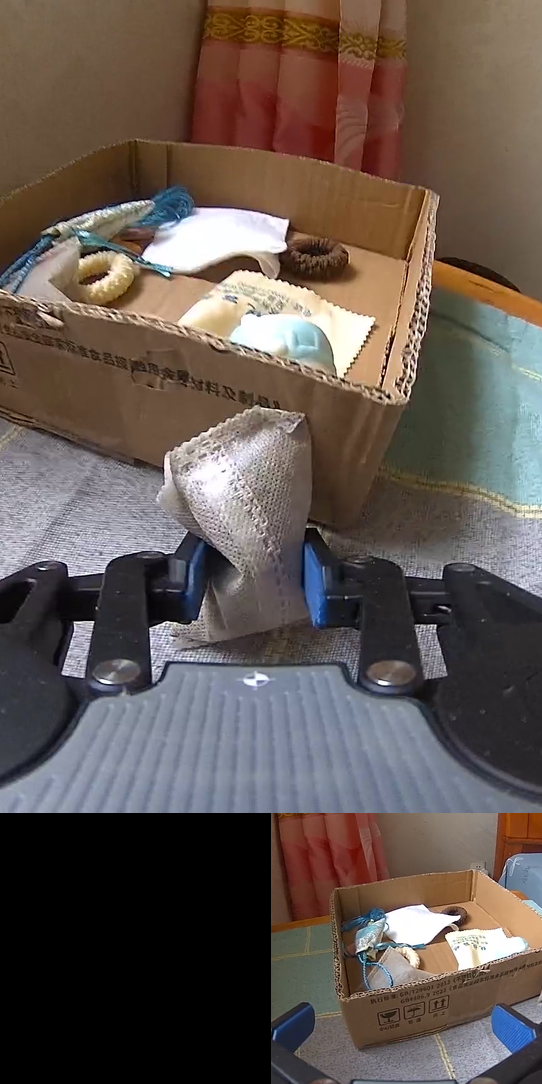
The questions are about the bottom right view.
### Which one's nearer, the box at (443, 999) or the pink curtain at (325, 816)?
The box

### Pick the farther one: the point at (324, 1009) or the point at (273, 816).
The point at (273, 816)

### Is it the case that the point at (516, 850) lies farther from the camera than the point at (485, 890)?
Yep

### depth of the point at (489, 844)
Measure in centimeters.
Approx. 129.6 cm

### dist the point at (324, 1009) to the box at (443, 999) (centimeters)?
Approx. 14.4 cm

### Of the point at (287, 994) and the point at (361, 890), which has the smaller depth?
The point at (287, 994)

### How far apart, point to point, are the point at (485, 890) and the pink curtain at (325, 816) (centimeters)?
Approx. 53.5 cm

